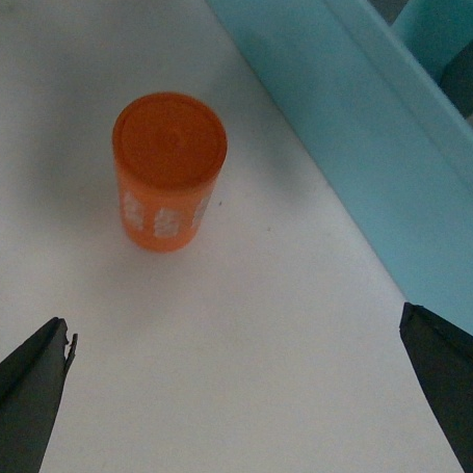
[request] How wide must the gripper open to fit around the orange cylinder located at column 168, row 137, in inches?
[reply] To grasp the orange cylinder located at column 168, row 137, the gripper must open about 1.6 inches.
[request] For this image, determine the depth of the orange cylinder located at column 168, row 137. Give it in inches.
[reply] The z-distance from the camera to the orange cylinder located at column 168, row 137 is 6.6 inches.
